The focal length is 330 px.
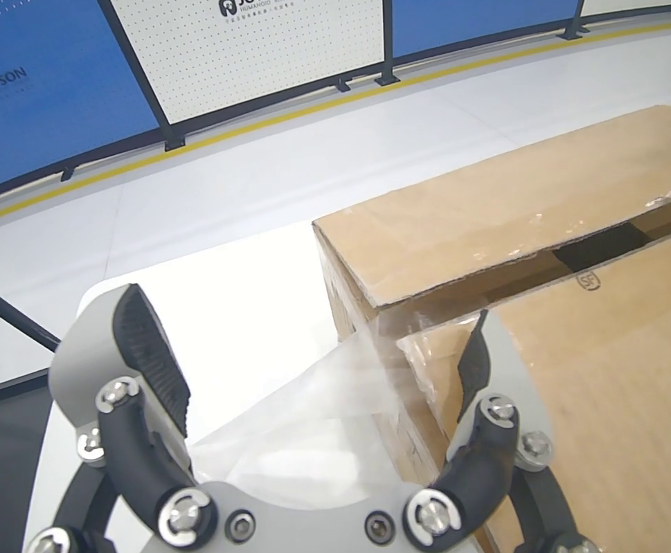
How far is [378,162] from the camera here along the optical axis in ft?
5.587

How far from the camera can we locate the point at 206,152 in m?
2.036

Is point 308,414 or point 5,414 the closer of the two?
point 308,414

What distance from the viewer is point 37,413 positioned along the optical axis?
1.828 feet

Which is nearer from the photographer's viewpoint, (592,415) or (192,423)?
(592,415)

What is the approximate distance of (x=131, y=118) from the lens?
78.22 inches

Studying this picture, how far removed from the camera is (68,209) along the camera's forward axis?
1825mm

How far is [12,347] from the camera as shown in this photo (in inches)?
45.42

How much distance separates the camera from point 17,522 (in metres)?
0.429

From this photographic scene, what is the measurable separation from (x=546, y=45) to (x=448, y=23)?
0.798 m

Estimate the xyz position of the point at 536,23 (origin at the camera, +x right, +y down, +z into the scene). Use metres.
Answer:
(1.401, -1.771, 2.357)

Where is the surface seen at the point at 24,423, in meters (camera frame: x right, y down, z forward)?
(-0.593, 0.279, 0.546)

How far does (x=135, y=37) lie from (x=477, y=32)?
2148 millimetres

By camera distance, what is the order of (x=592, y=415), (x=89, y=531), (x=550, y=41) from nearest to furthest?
(x=89, y=531)
(x=592, y=415)
(x=550, y=41)

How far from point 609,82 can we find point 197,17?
2.384 meters

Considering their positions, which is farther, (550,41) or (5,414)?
(550,41)

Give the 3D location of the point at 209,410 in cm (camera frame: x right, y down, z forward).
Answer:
(-12.8, 13.6, 31.9)

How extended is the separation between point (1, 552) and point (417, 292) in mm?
728

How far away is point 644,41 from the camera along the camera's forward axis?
92.76 inches

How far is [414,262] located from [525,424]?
0.364ft

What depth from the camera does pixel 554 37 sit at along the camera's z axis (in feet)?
8.110

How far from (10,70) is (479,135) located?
251.9 cm

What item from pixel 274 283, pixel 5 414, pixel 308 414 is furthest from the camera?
pixel 5 414
